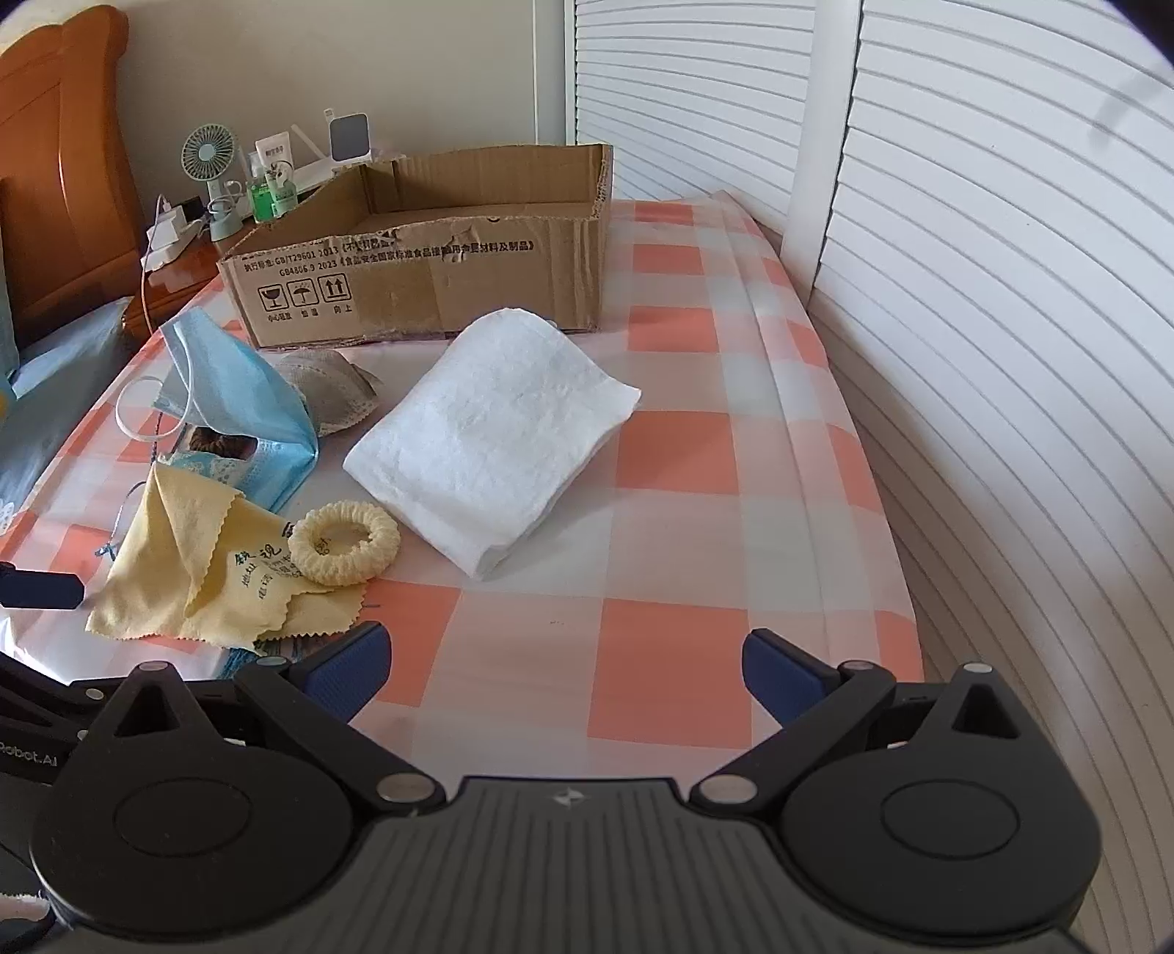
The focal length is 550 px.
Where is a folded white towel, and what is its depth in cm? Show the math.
Location: (492, 434)
Edges: (410, 527), (569, 341)
Apparent span = √((569 - 410)² + (527 - 341)²) = 245 px
True span ≈ 11.1 cm
Depth = focal length × true span / apparent span = 550 × 11.1 / 245 = 24.9 cm
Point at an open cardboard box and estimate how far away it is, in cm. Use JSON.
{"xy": [434, 257], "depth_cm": 28.7}
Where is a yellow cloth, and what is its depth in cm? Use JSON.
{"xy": [199, 580], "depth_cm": 20.0}
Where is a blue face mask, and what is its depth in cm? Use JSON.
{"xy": [235, 397], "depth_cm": 21.5}
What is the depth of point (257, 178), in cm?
67.6
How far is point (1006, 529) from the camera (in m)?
0.28
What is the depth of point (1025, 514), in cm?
25.8
